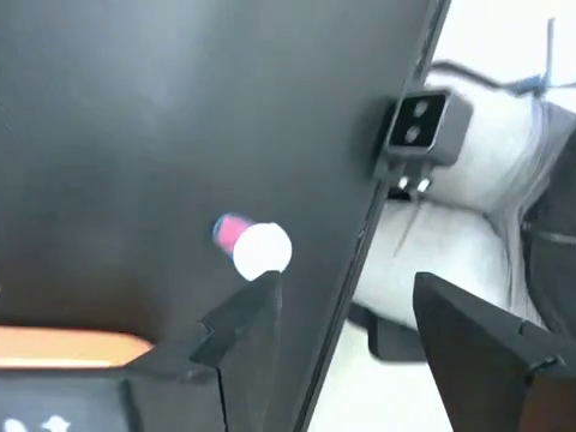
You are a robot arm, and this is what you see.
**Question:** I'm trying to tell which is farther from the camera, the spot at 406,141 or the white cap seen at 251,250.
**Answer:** spot at 406,141

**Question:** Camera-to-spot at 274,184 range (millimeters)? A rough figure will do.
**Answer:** 261

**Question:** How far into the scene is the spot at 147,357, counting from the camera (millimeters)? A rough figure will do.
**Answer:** 62

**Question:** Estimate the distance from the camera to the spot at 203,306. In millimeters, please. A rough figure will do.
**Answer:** 249

